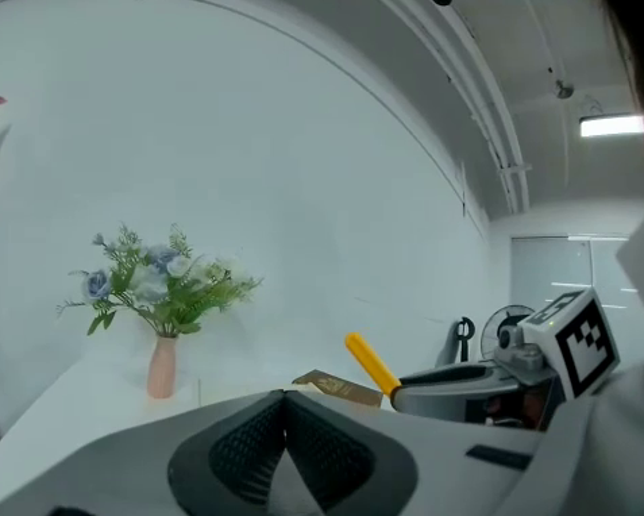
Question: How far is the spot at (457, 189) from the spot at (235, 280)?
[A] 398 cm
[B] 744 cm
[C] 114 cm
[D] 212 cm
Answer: [D] 212 cm

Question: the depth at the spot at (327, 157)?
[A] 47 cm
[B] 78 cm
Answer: [B] 78 cm

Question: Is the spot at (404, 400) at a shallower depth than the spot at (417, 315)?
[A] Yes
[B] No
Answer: [A] Yes

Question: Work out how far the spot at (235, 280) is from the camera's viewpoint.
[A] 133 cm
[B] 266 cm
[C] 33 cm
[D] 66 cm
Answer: [C] 33 cm

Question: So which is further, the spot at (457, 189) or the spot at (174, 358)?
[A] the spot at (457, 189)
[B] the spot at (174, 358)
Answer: [A] the spot at (457, 189)

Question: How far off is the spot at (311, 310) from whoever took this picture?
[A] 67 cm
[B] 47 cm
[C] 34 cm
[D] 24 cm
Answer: [A] 67 cm

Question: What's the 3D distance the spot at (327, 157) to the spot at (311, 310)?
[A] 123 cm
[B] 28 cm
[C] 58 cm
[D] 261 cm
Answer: [C] 58 cm

